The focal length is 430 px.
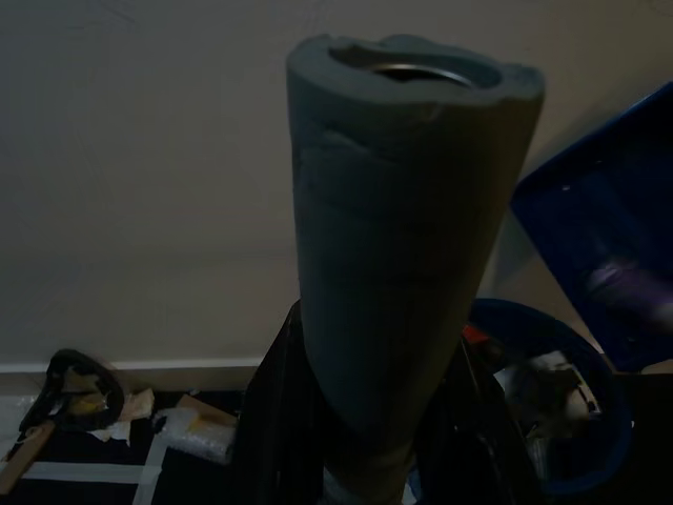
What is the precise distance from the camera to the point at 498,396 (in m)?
0.066

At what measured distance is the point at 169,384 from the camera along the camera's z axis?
79.2cm

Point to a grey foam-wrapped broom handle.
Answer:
(406, 242)

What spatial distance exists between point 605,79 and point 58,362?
36.14 inches

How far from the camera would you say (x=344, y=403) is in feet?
0.213

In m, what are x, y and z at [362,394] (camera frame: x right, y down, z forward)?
(0.004, 0.021, 0.063)

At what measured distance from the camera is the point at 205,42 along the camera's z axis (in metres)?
0.402

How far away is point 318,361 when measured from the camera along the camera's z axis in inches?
2.54

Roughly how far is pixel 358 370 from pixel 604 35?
0.479 metres

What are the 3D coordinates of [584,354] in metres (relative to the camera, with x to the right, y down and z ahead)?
(0.338, 0.140, 0.573)

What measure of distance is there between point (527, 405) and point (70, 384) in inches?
30.70

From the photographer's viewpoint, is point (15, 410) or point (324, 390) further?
point (15, 410)

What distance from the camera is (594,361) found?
55.9 cm

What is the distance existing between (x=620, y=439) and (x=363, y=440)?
55.2 cm

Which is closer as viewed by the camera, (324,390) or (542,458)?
(324,390)

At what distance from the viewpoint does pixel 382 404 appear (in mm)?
64

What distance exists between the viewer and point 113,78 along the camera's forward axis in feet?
1.395

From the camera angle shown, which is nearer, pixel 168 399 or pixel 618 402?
pixel 618 402
